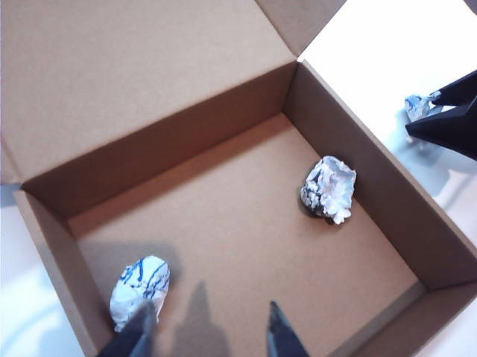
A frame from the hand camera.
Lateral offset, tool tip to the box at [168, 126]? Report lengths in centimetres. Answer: 4.3 cm to the left to line up with the box at [168, 126].
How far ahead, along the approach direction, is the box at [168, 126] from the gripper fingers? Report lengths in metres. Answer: Still 0.146 m.
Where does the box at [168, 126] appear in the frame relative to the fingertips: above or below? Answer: In the frame, the box at [168, 126] is above the fingertips.
